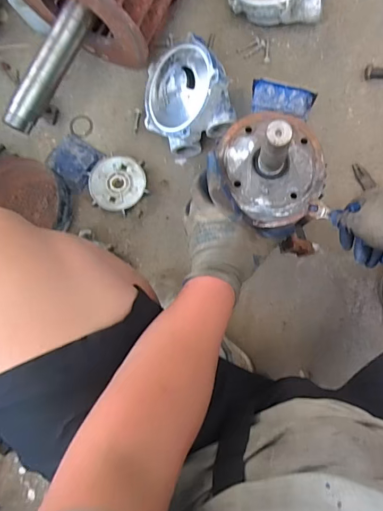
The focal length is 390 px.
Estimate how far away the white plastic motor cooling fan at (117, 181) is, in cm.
84.2
